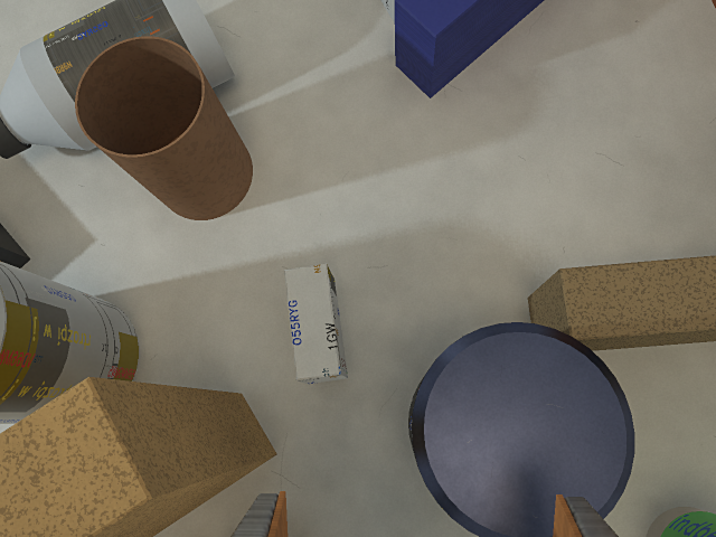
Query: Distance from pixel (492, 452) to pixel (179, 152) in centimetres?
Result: 17.6 cm
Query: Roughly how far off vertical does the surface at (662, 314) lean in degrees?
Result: 90 deg
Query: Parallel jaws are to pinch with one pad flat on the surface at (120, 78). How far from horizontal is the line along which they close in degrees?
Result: 0 deg
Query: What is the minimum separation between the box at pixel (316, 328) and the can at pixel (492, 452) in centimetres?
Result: 3.5 cm
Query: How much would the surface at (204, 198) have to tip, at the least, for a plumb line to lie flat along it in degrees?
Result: 0 deg
